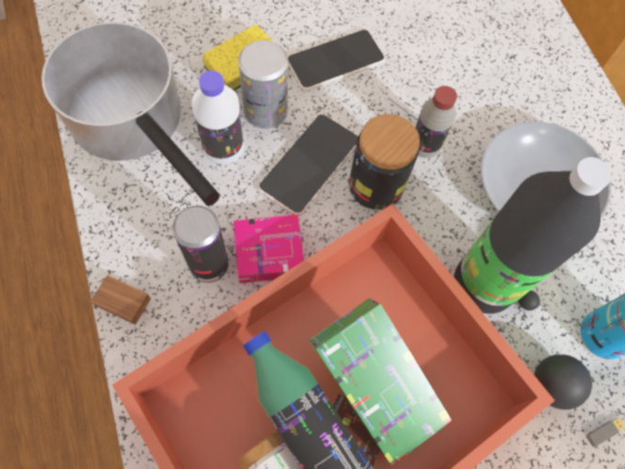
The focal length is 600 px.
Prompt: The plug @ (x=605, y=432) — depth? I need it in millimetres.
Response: approx. 731 mm

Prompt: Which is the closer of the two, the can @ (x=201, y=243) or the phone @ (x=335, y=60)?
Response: the can

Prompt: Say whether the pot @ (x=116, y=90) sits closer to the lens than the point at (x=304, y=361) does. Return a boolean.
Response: false

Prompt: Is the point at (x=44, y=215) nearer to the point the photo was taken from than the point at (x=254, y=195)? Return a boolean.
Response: false

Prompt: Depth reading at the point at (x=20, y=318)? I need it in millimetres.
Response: approx. 1675 mm

